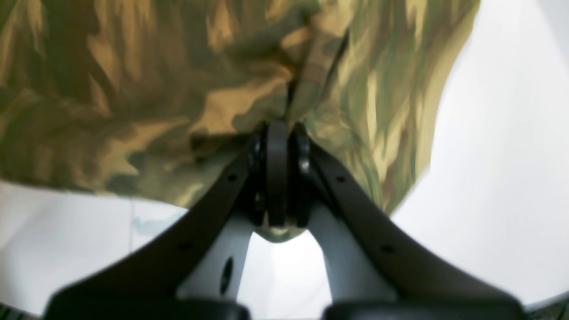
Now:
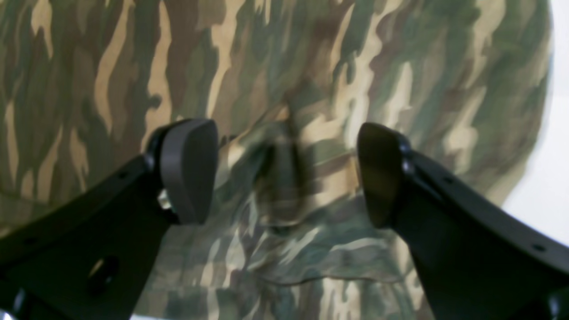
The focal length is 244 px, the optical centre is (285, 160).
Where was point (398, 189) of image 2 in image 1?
on the gripper
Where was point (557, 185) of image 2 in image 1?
[496, 63]
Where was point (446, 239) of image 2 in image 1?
on the gripper
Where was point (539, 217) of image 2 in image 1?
[482, 92]
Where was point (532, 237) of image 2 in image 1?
on the gripper
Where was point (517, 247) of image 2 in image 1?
on the gripper
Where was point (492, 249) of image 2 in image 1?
on the gripper
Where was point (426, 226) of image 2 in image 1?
on the gripper
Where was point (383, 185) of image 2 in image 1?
on the gripper
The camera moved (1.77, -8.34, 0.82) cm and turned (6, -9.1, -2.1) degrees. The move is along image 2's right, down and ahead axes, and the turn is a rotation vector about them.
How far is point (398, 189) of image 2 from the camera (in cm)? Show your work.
In image 1: it moves with the camera, so can't triangulate
Depth by eye ≈ 7.2 cm
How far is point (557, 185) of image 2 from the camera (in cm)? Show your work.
In image 1: (496, 63)
Lens distortion: too large to triangulate
Depth by eye ≈ 19.9 cm
